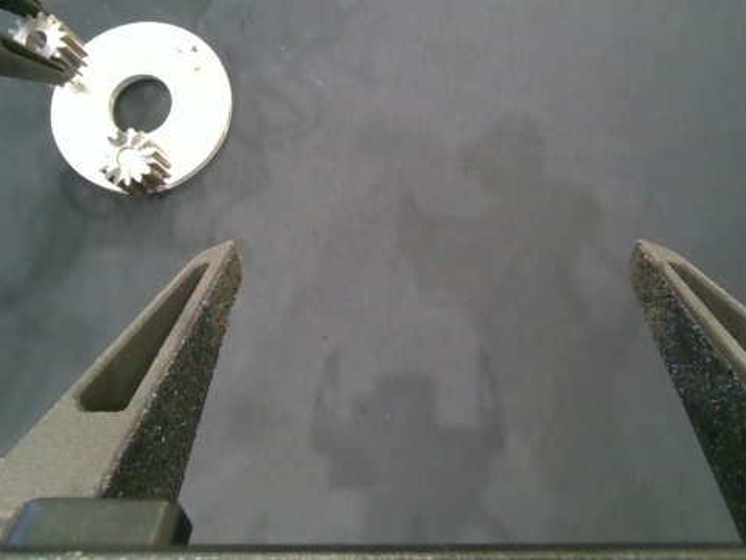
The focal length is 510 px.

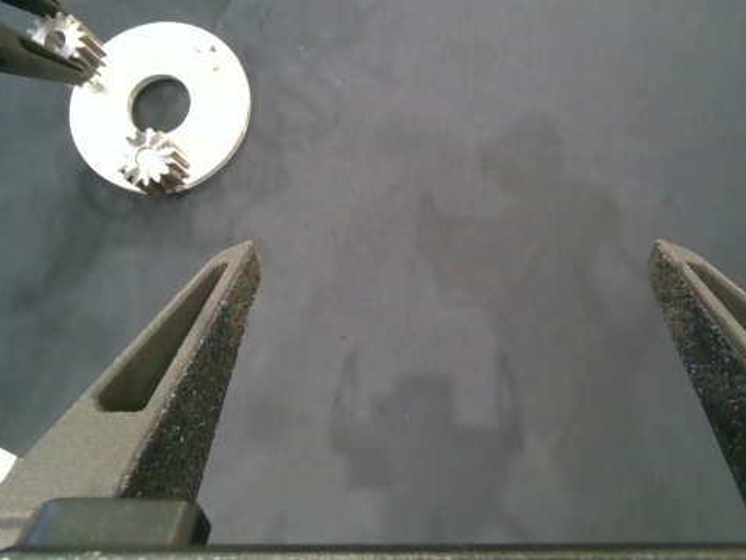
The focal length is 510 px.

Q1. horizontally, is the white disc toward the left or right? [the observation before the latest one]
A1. left

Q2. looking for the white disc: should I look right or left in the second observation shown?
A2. left

